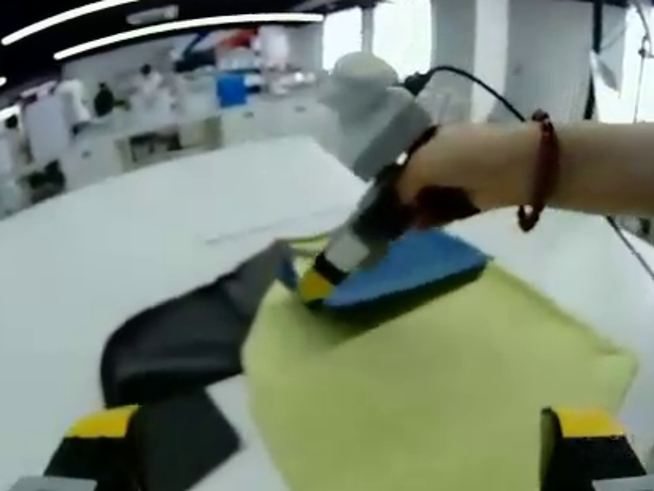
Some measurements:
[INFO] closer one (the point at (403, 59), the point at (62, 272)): The point at (62, 272)
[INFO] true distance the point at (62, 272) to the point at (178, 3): 6.4 metres
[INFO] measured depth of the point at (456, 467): 0.2 metres
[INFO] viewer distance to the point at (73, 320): 0.3 metres
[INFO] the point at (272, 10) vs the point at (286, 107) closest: The point at (286, 107)
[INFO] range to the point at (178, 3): 4.5 metres
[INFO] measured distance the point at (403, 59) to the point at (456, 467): 6.2 metres
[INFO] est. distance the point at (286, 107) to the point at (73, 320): 2.3 metres
